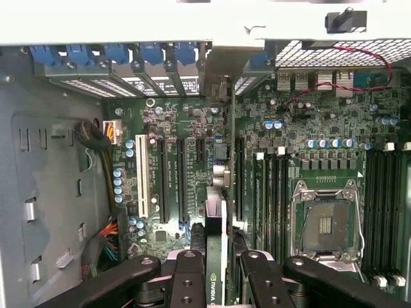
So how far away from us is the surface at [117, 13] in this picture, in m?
0.113 meters
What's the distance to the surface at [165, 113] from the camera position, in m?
0.266 meters
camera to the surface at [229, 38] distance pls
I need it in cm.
11.3 centimeters
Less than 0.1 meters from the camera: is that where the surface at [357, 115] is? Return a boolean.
False
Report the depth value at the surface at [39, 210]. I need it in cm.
16.0 centimeters
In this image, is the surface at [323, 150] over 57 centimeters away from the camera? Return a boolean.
False
